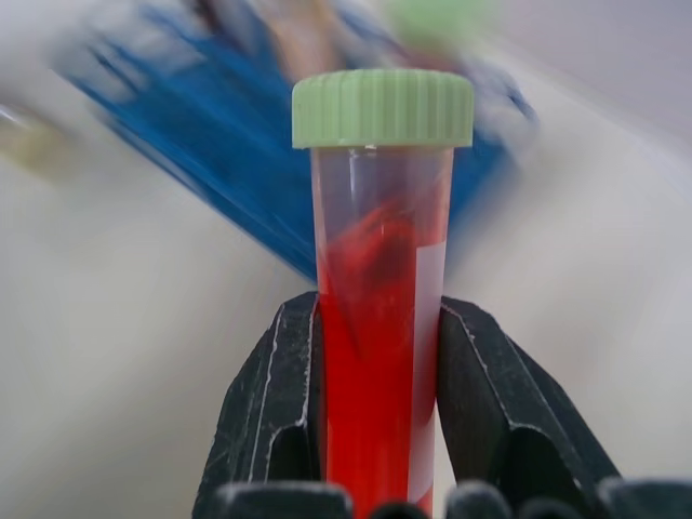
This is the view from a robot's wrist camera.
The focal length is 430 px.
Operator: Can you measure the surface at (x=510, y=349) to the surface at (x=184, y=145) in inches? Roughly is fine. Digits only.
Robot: 8
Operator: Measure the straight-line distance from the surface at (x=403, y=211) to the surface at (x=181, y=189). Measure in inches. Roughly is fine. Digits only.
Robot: 8
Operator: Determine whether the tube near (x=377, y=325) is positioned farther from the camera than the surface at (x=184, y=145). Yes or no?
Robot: no
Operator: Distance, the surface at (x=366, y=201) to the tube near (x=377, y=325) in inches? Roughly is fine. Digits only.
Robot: 1
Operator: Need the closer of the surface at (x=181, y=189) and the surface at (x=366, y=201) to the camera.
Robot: surface at (x=366, y=201)
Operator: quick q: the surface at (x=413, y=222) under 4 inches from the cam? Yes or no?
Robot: yes
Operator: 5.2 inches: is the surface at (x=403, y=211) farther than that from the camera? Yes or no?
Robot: no
